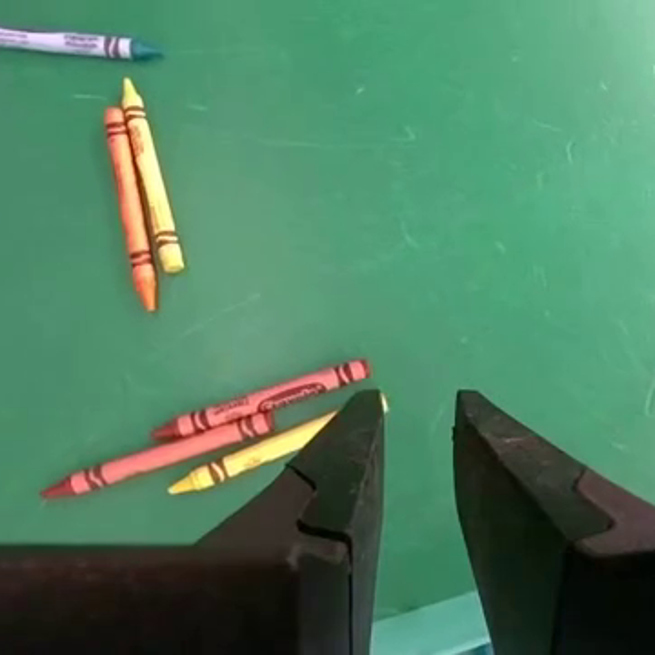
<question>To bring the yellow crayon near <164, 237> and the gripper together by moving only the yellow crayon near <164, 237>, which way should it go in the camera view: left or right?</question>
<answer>right</answer>
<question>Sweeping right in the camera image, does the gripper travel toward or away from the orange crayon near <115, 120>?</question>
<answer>away from</answer>
